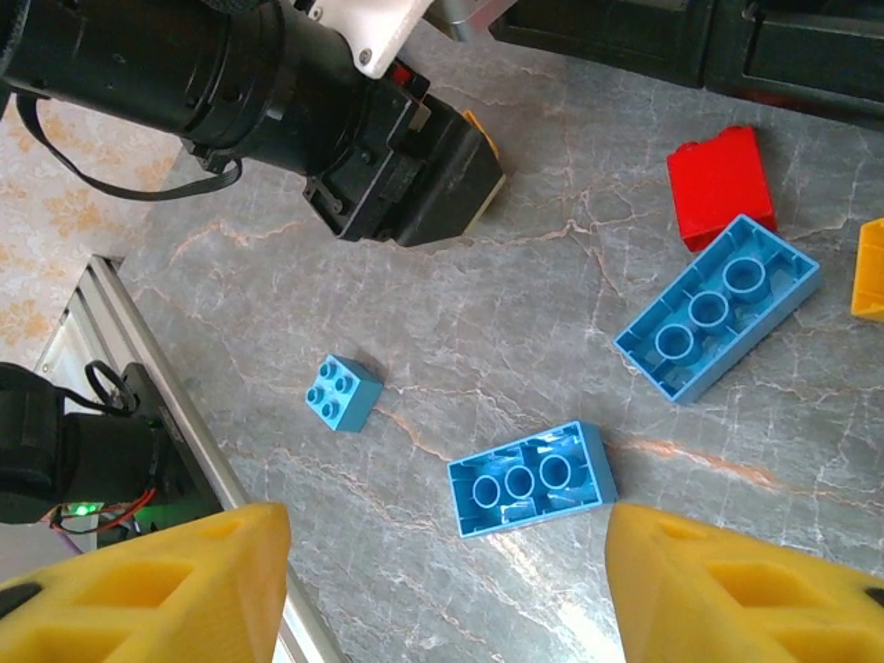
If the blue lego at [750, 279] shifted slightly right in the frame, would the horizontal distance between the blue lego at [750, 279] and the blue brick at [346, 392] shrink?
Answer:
no
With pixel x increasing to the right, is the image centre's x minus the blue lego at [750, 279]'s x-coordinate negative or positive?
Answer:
negative
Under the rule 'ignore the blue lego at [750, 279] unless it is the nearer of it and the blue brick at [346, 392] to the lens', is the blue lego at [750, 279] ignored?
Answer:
no
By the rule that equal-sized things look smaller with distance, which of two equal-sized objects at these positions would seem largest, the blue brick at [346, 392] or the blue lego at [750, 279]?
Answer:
the blue lego
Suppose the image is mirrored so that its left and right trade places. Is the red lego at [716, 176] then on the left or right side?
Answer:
left
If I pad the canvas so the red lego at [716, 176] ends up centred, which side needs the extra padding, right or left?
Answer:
right
